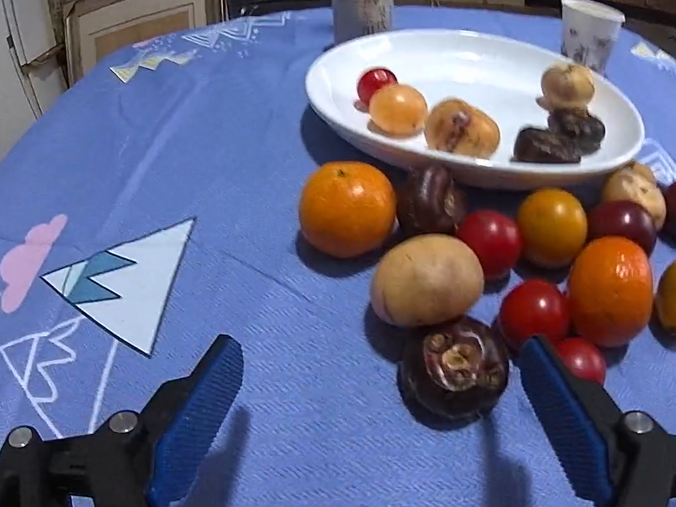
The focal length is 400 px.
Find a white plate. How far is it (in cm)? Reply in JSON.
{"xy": [472, 67], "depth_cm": 35.5}
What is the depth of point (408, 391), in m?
0.148
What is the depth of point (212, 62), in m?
0.412
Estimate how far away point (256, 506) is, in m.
0.113
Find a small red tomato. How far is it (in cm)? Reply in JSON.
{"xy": [375, 83], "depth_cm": 27.4}
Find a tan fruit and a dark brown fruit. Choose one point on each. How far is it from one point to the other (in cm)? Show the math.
Tan fruit: at (427, 279), depth ≈ 14.0 cm
Dark brown fruit: at (455, 367), depth ≈ 13.4 cm
Offset across the image ≈ 3.2 cm
Depth offset = 14.0 - 13.4 = 0.6 cm
Straight-line distance = √(offset across the image² + depth offset²) = √(3.2² + 0.6²) = 3.3 cm
